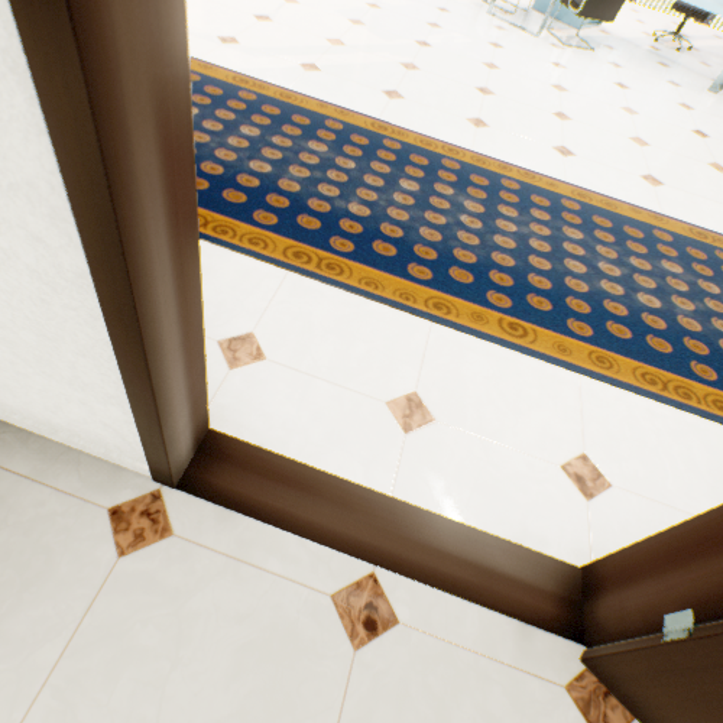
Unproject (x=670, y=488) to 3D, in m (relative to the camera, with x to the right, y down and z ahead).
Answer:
(1.28, 0.52, 2.01)

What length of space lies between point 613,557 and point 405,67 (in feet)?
14.3

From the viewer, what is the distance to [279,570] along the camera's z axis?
148cm

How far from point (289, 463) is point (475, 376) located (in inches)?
37.2

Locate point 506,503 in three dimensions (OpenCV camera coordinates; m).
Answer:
(0.54, 0.53, 1.80)

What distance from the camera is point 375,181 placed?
9.58 ft

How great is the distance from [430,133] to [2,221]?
3.33 meters

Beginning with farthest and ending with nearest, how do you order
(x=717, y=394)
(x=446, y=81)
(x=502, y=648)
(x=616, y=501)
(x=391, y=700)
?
(x=446, y=81), (x=717, y=394), (x=616, y=501), (x=502, y=648), (x=391, y=700)

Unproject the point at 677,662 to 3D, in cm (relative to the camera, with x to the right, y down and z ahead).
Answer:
(79, 75, 124)

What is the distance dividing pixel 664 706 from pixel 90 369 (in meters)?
1.77

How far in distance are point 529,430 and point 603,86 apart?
196 inches

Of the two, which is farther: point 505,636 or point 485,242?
point 485,242

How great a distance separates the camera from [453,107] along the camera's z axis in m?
3.90

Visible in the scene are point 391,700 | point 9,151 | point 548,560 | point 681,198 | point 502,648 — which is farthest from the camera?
point 681,198

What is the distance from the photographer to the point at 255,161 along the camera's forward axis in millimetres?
2766

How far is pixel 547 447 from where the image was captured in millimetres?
1993

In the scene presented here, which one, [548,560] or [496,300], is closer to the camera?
[548,560]

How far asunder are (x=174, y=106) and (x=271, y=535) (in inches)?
50.1

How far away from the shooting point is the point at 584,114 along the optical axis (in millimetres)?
4442

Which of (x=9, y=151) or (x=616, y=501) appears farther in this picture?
(x=616, y=501)

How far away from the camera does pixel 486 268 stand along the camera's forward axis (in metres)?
2.63

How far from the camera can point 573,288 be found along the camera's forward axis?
8.82 ft

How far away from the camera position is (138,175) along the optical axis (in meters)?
0.70
